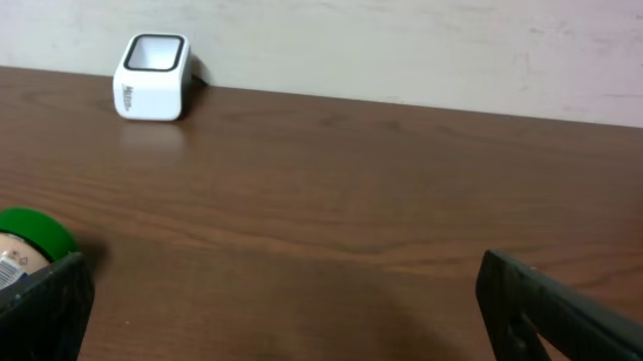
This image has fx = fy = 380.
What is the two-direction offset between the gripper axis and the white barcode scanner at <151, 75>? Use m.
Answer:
The sideways and vertical offset from the gripper's axis to the white barcode scanner at <151, 75> is 0.166 meters to the left and 0.045 meters down.
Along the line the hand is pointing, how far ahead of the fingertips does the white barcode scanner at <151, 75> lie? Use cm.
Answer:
The forward distance from the fingertips along the tool axis to the white barcode scanner at <151, 75> is 40.4 centimeters.
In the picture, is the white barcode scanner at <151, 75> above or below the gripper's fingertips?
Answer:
In the picture, the white barcode scanner at <151, 75> is above the gripper's fingertips.
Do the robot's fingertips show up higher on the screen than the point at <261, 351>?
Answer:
Yes.
